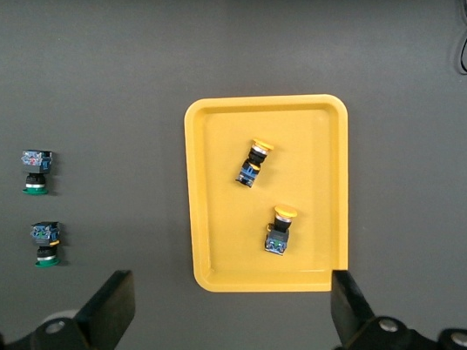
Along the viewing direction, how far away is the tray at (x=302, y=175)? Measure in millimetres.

~580 millimetres.

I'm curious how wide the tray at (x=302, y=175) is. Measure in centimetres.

~26.4 centimetres.

